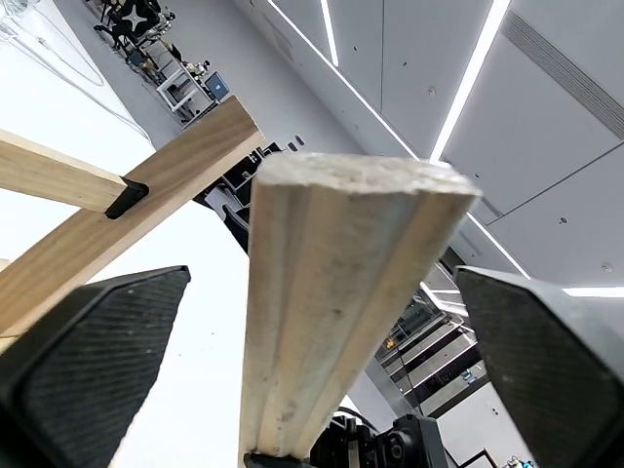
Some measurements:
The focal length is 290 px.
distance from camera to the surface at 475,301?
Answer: 81 mm.
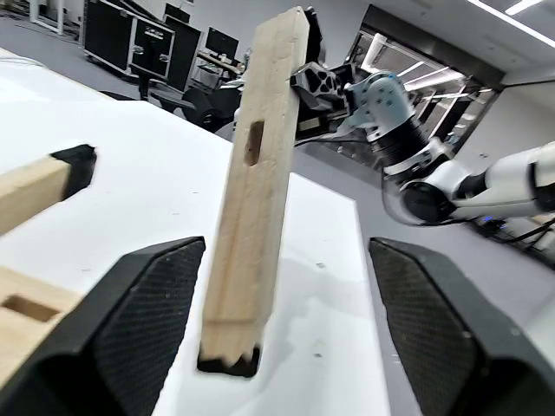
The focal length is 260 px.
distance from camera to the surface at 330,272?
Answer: 407 mm.
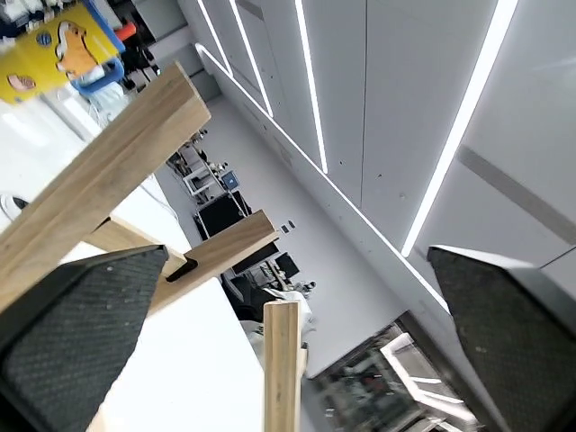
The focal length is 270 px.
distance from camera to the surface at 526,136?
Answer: 1820 mm.
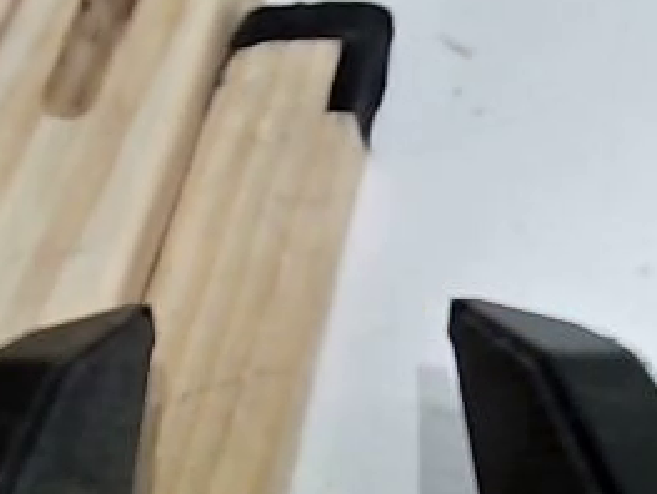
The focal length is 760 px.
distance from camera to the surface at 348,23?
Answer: 131 mm.
